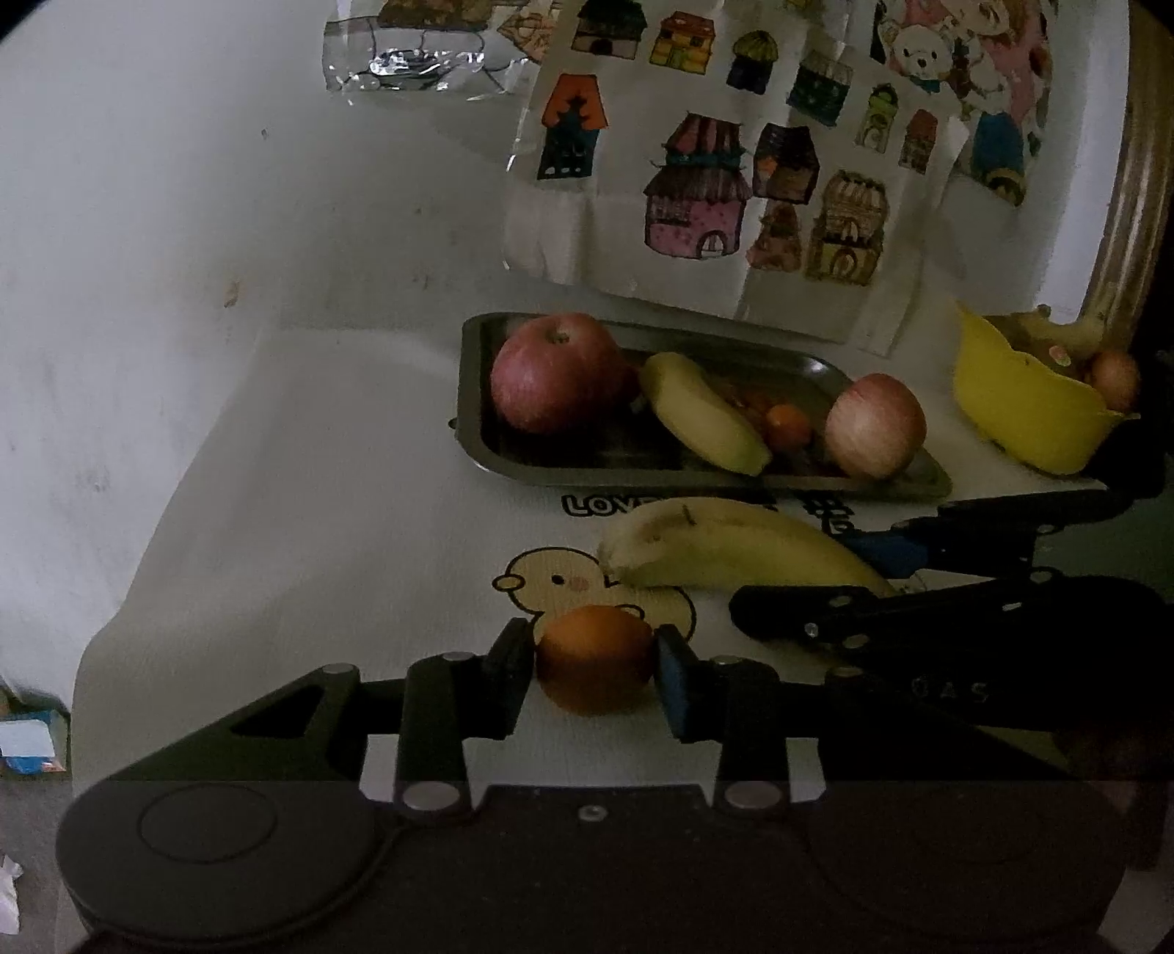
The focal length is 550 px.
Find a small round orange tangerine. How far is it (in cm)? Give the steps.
Pixel: (593, 654)
Edges: (595, 605), (595, 714)
Size in the image = 714 − 605 = 109 px
True size ≈ 3.1 cm
Depth = focal length × true size ÷ size in the image = 550 × 3.1 ÷ 109 = 15.6 cm
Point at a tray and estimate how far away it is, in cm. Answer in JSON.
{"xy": [629, 452], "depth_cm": 27.8}
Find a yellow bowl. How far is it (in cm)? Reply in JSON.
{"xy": [1045, 419], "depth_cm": 34.6}
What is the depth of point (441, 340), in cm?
36.2
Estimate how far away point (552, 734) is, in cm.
15.3
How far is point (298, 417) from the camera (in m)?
0.264
